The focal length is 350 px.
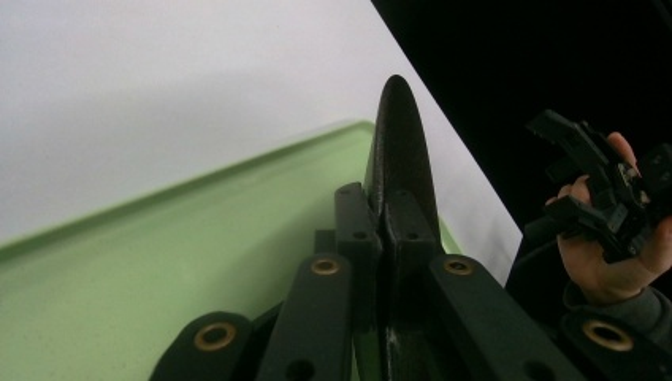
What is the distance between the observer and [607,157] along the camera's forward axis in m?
0.33

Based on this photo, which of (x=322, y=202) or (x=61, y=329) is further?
(x=322, y=202)

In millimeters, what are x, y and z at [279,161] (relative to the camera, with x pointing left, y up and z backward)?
(43, 23, -264)

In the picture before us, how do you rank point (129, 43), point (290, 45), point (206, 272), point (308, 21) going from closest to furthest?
point (206, 272) → point (129, 43) → point (290, 45) → point (308, 21)

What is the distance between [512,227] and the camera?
543mm

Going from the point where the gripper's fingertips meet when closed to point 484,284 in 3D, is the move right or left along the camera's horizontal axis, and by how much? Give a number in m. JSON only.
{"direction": "right", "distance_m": 0.019}

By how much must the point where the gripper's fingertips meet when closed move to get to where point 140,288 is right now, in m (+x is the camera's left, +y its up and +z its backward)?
(0.106, -0.040, -0.054)

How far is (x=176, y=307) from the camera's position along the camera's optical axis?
175mm

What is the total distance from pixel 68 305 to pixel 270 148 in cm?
14.8

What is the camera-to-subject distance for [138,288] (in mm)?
167

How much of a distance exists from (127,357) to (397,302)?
0.458 feet

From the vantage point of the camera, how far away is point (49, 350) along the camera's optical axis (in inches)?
5.43

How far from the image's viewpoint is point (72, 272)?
0.15 metres

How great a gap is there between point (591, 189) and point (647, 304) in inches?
5.77

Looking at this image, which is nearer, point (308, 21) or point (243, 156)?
point (243, 156)

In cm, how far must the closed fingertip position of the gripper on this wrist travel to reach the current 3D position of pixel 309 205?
15.7

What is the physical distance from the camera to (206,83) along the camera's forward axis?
0.26 metres

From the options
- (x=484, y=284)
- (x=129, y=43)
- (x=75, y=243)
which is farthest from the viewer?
(x=129, y=43)

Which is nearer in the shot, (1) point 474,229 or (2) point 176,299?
(2) point 176,299

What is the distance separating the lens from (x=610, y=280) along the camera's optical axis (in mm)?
346

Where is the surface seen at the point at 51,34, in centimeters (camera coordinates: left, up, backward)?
(16.2, 8.9, -19.4)

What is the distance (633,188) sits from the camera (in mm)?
307

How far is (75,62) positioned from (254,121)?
0.377ft

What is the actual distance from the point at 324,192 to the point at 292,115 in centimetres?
7.7

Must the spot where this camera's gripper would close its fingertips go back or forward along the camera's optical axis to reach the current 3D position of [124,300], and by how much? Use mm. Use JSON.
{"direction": "forward", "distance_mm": 48}

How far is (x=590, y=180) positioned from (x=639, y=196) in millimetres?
38

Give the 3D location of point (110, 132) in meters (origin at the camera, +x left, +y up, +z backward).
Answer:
(0.128, 0.033, -0.193)
